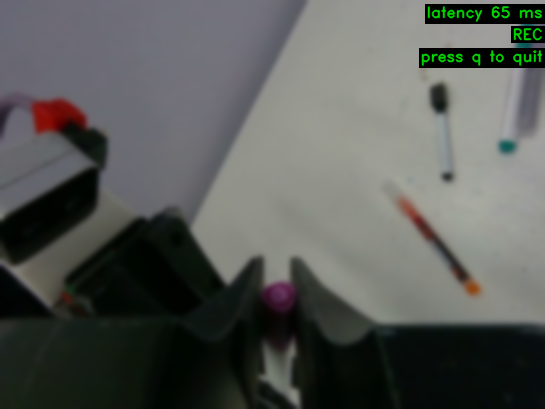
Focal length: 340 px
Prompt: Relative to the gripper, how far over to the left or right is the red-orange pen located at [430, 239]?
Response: 144 millimeters right

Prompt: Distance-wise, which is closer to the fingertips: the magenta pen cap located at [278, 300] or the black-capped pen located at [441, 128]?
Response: the magenta pen cap

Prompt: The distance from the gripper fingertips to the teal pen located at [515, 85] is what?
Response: 281 millimeters

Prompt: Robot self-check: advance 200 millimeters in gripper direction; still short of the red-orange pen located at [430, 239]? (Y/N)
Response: N

